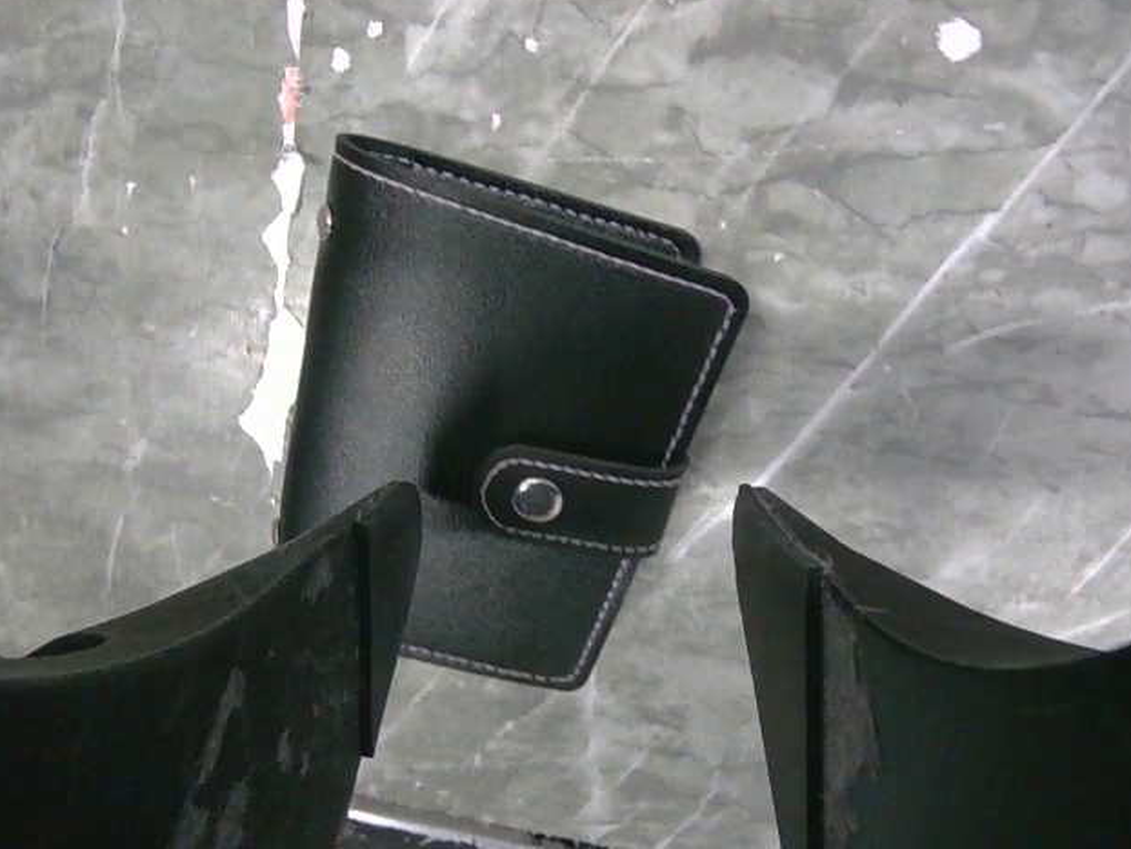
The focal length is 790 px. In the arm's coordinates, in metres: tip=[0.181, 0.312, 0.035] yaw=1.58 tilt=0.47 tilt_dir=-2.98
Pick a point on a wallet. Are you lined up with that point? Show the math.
Wallet: pixel (524, 322)
Spot straight below the gripper: (578, 495)
Offset right in the image ≈ -0.011 m
Offset up in the image ≈ 0.033 m
Image right, in the arm's axes = (cos(yaw), sin(yaw)) = (cos(1.58), sin(1.58)) = (-0.009, 1.000)
Image up, in the arm's axes = (-sin(yaw), cos(yaw)) = (-1.000, -0.009)
Move = offset right * image right + offset up * image up = -0.011 * (-0.009, 1.000) + 0.033 * (-1.000, -0.009) = (-0.033, -0.011) m
Target = tip + move = (0.181, 0.312) + (-0.033, -0.011) = (0.148, 0.301) m
Length of the move = sqrt((-0.033)^2 + (-0.011)^2) = 0.035 m
Lined up (within 0.02 m)? 0.035 >= 0.02, so no
